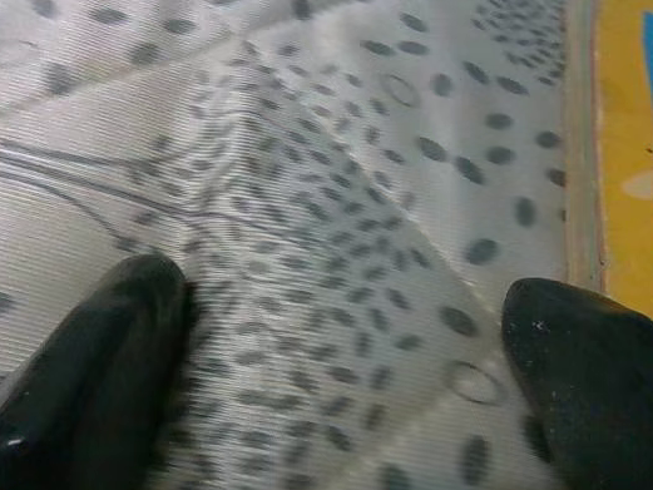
Q1. Depth of pixel 115,87 from the viewer, in centimetres? A rough figure will do. Leave out the unit.
A1. 11

Q2. What is the depth separation between pixel 3,130 and pixel 513,75, the farther of the two, in centimetres? A rough figure will do. Leave out the unit.
A2. 4

Q3. Which sits closer to the camera, pixel 39,385 or pixel 554,73, in this frame?
A3. pixel 39,385

